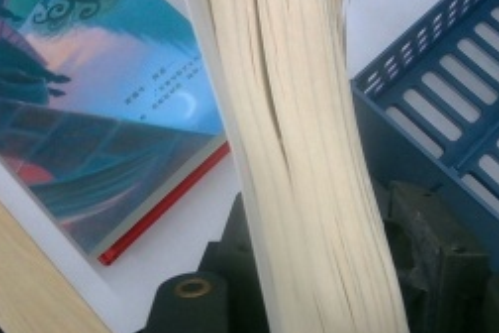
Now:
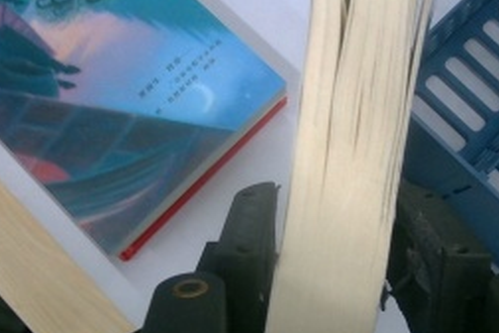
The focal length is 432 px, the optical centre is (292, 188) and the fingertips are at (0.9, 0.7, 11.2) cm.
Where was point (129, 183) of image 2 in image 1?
[112, 184]
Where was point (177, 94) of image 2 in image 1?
[161, 101]
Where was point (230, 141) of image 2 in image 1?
[212, 145]
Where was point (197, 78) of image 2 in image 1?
[180, 86]
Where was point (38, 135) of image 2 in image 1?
[26, 140]
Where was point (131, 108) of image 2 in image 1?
[117, 114]
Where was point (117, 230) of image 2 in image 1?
[97, 230]
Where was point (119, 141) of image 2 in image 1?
[104, 145]
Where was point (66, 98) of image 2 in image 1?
[55, 105]
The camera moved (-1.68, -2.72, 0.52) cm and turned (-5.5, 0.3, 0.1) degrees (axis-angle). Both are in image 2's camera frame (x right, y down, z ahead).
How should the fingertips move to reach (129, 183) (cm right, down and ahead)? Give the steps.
Same point in image 1: (112, 184)
Lens distortion: small
Corrected for the turn = (112, 184) rotated by (5.5, -0.3, -0.1) degrees = (108, 143)
Disparity in y = 143 - 183 = -40 px
Pixels from centre = 143 - 188 = -45 px
Depth = (focal length * move down - pixels from centre * move ahead) / disparity = (432 * (-2.72) - (-45) * 0.52) / (-40) = (-1175.04 - (-23.4)) / (-40) = -1151.64 / (-40) = 28.8 cm
Right of the camera = (x - centre x) * depth / focal length = (129 - 292) * 28.8 / 432 = -10.9 cm
Down from the camera = (y - centre y) * depth / focal length = (183 - 188) * 28.8 / 432 = -0.3 cm
From the fingertips = (right, down, depth) - fingertips = (-10.9, -0.3, 28.8) - (0.9, 0.7, 11.2) = (-11.8, -1.0, 17.6) cm
Is that point where the fingertips would close? no
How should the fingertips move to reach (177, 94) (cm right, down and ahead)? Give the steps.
Same point in image 1: (161, 101)
Lens distortion: small
Corrected for the turn = (161, 101) rotated by (5.5, -0.3, -0.1) degrees = (155, 57)
Disparity in y = 57 - 94 = -37 px
Pixels from centre = 57 - 188 = -131 px
Depth = (focal length * move down - pixels from centre * move ahead) / disparity = (432 * (-2.72) - (-131) * 0.52) / (-37) = (-1175.04 - (-68.12)) / (-37) = -1106.92 / (-37) = 29.9 cm
Right of the camera = (x - centre x) * depth / focal length = (177 - 292) * 29.9 / 432 = -8.0 cm
Down from the camera = (y - centre y) * depth / focal length = (94 - 188) * 29.9 / 432 = -6.5 cm
From the fingertips = (right, down, depth) - fingertips = (-8.0, -6.5, 29.9) - (0.9, 0.7, 11.2) = (-8.9, -7.2, 18.7) cm
Is that point where the fingertips would close? no
